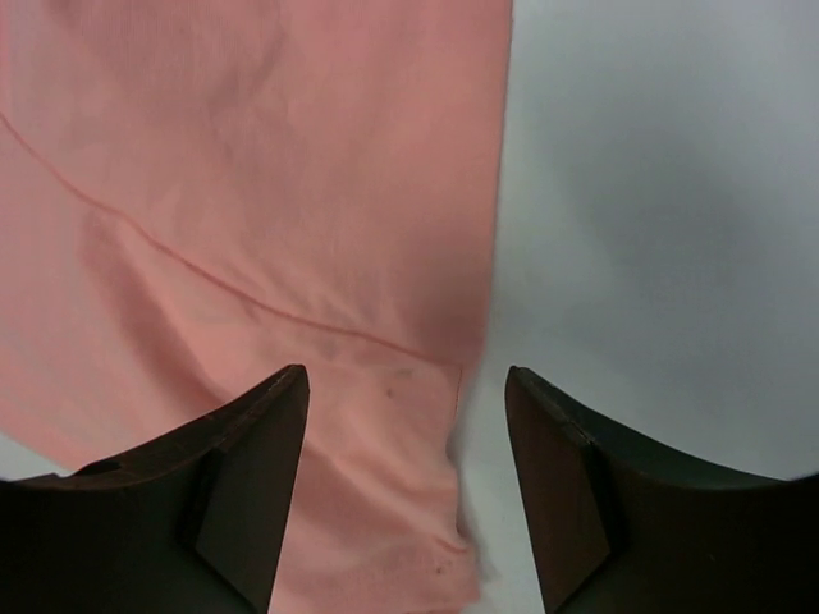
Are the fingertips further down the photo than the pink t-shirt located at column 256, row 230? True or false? True.
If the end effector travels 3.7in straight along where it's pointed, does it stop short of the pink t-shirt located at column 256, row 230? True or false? False.
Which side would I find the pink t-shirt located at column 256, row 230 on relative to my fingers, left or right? Left.
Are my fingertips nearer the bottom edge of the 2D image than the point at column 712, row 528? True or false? False.
